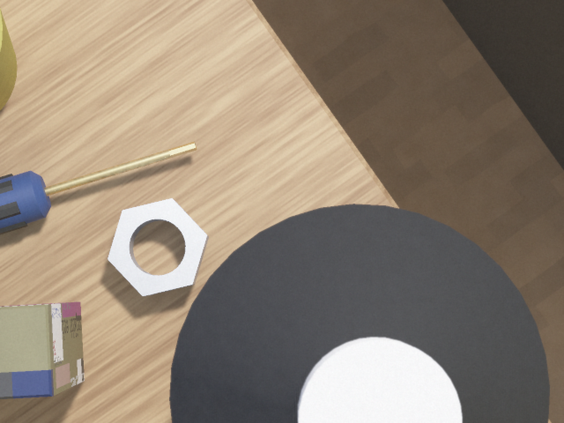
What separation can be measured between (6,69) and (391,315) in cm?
26.7

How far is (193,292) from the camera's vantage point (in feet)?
2.019

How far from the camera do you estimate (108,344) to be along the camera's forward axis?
2.016 ft

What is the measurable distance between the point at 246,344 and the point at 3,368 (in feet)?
0.628

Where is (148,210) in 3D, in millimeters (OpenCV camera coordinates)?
(-48, 0, 600)

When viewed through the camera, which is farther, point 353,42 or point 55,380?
point 353,42

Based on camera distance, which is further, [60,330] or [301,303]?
[60,330]

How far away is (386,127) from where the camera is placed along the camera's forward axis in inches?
54.33

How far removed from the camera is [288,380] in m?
0.333

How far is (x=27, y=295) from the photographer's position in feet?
2.019

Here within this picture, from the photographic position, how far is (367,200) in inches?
24.29

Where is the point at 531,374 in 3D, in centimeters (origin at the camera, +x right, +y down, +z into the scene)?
(5.6, 3.7, 37.3)

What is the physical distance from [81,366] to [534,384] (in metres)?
0.268

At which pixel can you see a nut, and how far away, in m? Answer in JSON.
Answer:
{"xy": [129, 234], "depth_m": 0.599}

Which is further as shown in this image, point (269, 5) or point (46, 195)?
point (269, 5)

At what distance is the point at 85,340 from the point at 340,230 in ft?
0.856

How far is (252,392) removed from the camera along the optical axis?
0.345 metres

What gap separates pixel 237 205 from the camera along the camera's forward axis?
61.7cm
